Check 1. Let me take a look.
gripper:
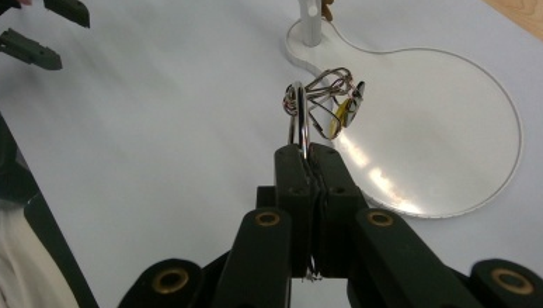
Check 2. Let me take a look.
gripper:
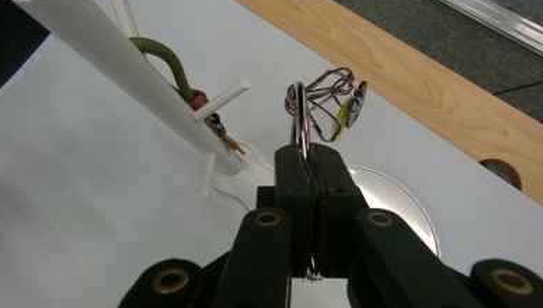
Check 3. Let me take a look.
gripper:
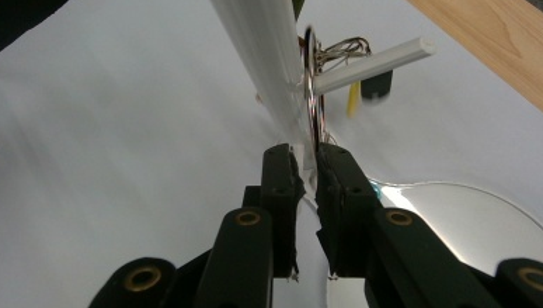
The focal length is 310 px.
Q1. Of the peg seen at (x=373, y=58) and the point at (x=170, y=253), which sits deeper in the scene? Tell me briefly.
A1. The point at (x=170, y=253) is further.

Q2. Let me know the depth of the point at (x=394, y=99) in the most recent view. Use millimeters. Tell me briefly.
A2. Close to 261 mm.

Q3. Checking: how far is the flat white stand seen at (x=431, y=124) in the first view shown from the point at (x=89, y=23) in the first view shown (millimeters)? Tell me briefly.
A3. approx 341 mm

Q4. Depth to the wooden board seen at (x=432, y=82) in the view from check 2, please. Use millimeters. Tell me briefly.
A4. It's roughly 355 mm from the lens.

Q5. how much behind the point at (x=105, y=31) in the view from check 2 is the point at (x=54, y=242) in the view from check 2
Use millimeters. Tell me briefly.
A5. The gap is 229 mm.

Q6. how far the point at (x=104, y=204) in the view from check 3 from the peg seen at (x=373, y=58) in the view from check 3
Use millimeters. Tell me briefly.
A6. My estimate is 284 mm.

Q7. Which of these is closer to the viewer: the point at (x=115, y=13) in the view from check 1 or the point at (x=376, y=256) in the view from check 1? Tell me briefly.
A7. That would be the point at (x=376, y=256) in the view from check 1.

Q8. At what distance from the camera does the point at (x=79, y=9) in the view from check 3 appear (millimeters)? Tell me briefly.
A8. The point at (x=79, y=9) in the view from check 3 sits about 364 mm away.

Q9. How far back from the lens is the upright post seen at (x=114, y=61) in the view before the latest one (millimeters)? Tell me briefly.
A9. Around 137 mm.

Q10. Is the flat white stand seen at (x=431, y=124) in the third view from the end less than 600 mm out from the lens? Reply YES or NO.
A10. YES

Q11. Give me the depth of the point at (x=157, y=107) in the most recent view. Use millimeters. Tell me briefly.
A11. About 309 mm from the camera.

